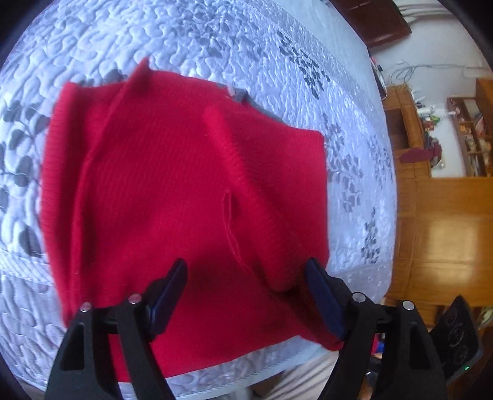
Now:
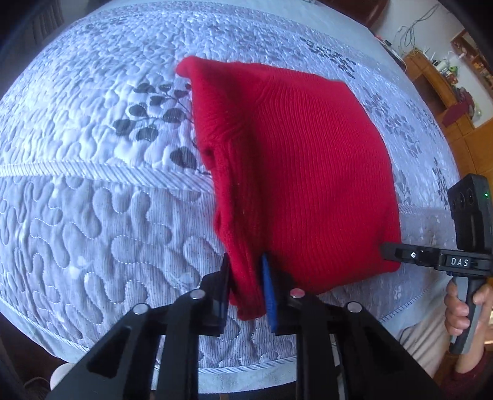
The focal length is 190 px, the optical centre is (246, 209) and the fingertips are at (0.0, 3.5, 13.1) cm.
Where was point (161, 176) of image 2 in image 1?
[15, 264]
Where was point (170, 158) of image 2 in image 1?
[19, 242]
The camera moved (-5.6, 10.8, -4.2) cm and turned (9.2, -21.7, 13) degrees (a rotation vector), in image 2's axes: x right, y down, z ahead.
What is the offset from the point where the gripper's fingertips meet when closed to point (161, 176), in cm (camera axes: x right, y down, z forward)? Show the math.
In image 1: (15, 264)
Lens distortion: too large to triangulate
Depth ≈ 13.3 cm
Right of the camera ≈ -6.5 cm
Down from the camera ≈ -2.5 cm
From the fingertips = (right, down, depth) - fingertips = (-6.5, -2.5, 13.3) - (0.0, 3.5, 13.1) = (-6.5, -6.0, 0.2) cm
Between the fingers? no
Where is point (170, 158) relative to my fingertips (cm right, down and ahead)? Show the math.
In image 1: (19, 242)
Lens distortion: too large to triangulate
Depth ≈ 14.0 cm
Right of the camera ≈ -6.1 cm
Down from the camera ≈ -4.1 cm
From the fingertips = (right, down, depth) - fingertips = (-6.1, -4.1, 14.0) - (0.0, 3.5, 13.1) = (-6.1, -7.6, 0.9) cm
Between the fingers? no
